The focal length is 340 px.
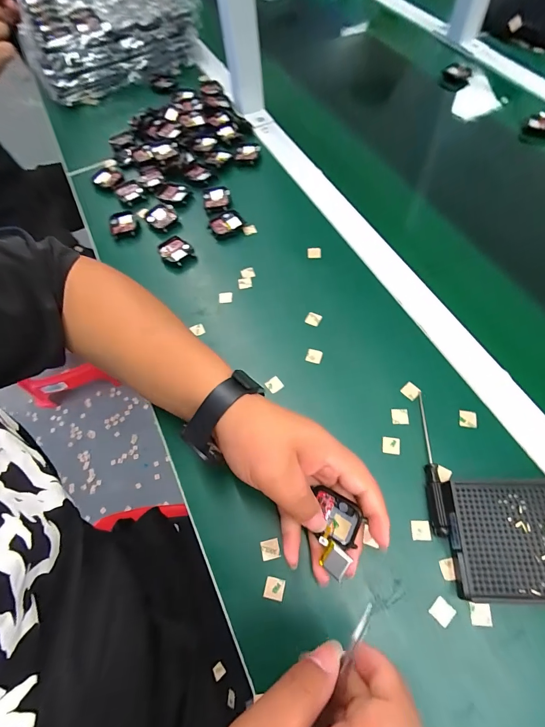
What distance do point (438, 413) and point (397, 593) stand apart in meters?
0.165

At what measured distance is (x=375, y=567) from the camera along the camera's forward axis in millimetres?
260

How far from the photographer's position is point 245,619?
25.2 centimetres

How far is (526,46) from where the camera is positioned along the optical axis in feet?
2.155

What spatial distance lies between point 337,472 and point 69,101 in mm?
819

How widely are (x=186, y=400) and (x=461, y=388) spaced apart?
26.8cm

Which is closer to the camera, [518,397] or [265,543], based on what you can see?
[265,543]

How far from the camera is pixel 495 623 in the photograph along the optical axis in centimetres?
23.2

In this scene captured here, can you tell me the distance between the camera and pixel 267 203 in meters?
0.486

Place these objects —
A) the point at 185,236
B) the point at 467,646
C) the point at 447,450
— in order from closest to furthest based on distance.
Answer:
the point at 467,646 → the point at 447,450 → the point at 185,236

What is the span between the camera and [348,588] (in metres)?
0.255

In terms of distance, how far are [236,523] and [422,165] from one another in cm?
109.1

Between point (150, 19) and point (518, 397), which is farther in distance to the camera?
point (150, 19)

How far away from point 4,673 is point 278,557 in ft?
0.603

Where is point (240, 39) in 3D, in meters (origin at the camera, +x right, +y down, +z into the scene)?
(-0.068, -0.714, 0.823)

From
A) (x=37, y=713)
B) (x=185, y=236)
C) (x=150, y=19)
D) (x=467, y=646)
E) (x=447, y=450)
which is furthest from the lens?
(x=150, y=19)

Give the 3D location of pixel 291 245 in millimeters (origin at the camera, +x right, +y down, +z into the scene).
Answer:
(26, -147, 445)

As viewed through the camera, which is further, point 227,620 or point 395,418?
point 395,418

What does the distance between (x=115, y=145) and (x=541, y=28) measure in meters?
0.773

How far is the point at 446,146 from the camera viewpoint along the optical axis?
0.917 meters

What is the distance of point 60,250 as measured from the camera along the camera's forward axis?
1.075 ft

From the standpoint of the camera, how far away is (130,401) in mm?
1178

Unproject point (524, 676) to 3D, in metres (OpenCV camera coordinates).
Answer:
(0.183, 0.227, 0.216)
